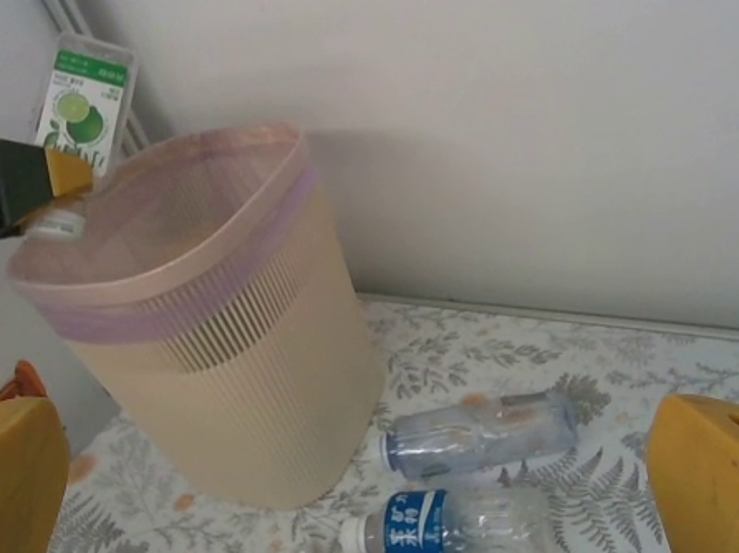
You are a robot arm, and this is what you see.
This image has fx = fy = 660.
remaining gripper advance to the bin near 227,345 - 33.3 centimeters
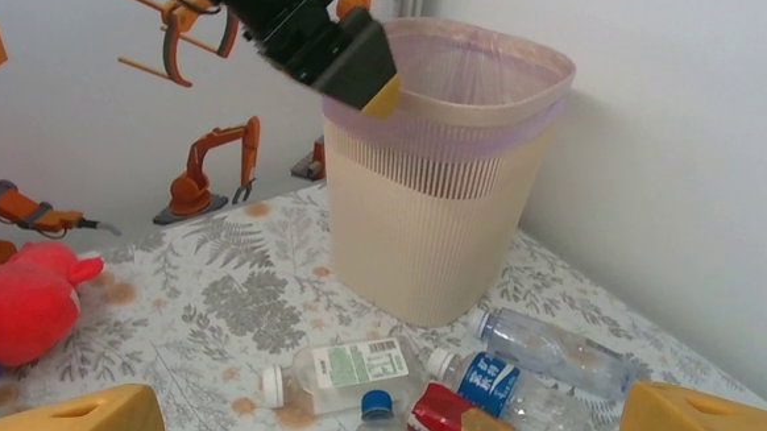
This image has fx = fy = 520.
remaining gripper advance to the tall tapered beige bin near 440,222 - 40.8 centimeters
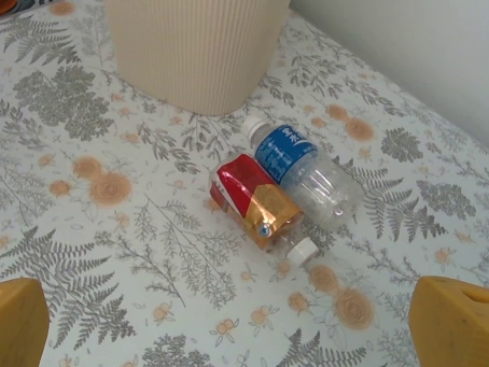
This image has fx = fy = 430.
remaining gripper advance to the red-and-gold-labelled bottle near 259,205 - 28.8 centimeters
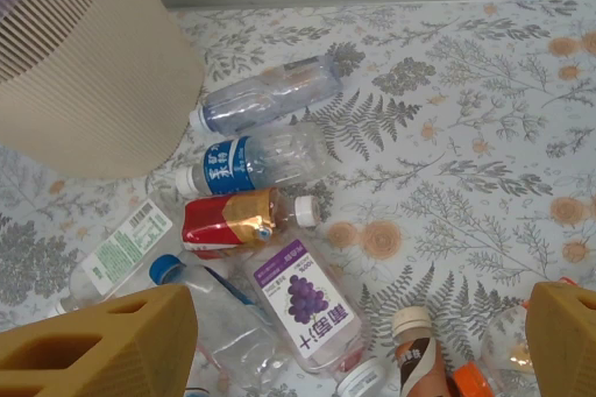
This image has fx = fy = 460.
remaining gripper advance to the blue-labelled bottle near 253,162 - 34.0 centimeters
